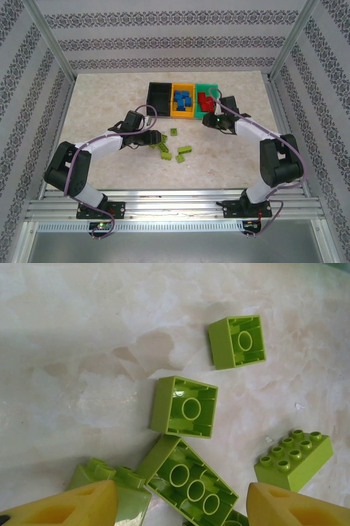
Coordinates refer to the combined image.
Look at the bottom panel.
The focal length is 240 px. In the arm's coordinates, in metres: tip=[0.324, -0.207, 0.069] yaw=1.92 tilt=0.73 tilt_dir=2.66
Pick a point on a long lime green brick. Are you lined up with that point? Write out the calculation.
Long lime green brick: at (187, 483)
Where the gripper would land if lowered vertically: (144, 473)
Offset right in the picture ≈ 0.027 m
Offset up in the picture ≈ -0.010 m
Picture right, in the arm's axes = (cos(yaw), sin(yaw)) = (cos(1.92), sin(1.92)) = (-0.342, 0.940)
Picture up, in the arm's axes = (-sin(yaw), cos(yaw)) = (-0.940, -0.342)
Move = offset right × picture right + offset up × picture up = 0.027 × (-0.342, 0.940) + (-0.010) × (-0.940, -0.342) = (0.000, 0.029) m
New position = tip + move = (0.324, -0.207) + (0.000, 0.029) = (0.324, -0.178) m
Distance to move = √(0.000² + 0.029²) = 0.029 m
Lined up (within 0.02 m)? 0.029 ≥ 0.02, so no
